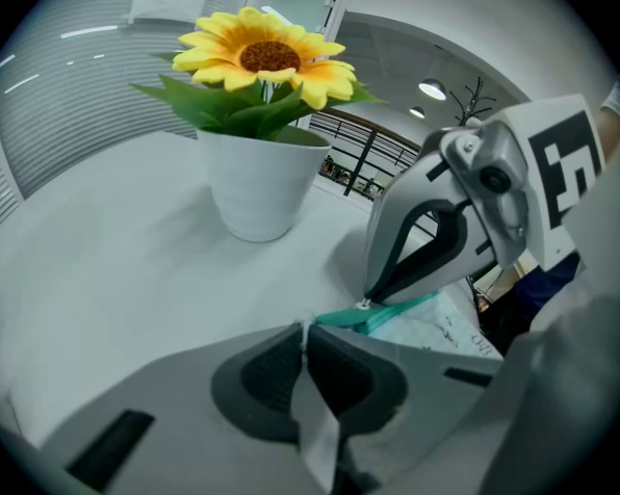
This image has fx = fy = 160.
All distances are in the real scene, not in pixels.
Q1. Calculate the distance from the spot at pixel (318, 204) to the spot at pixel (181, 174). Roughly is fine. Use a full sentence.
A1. distance from the spot at pixel (318, 204) to the spot at pixel (181, 174) is roughly 22 cm

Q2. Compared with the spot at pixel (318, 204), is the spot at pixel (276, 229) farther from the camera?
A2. no

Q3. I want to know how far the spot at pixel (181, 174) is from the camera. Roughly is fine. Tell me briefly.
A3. The spot at pixel (181, 174) sits 19 cm from the camera.

